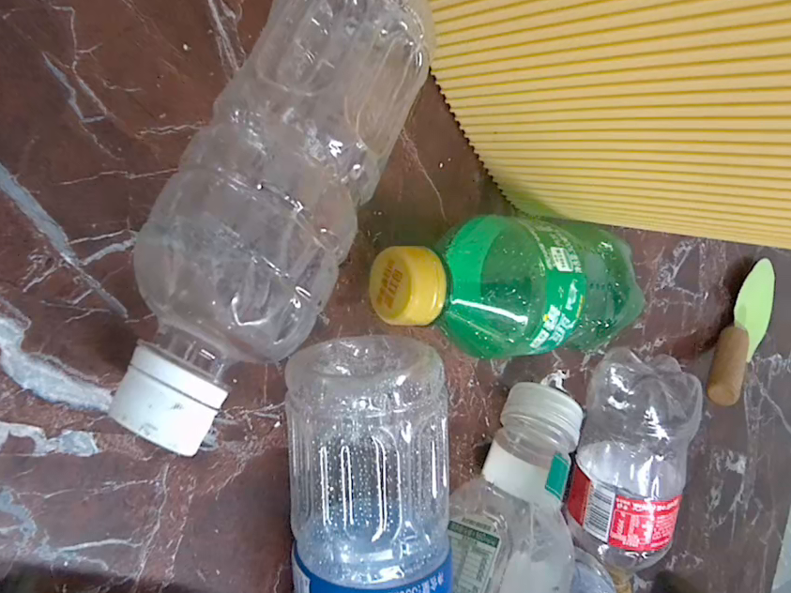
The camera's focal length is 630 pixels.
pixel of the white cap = (167,402)
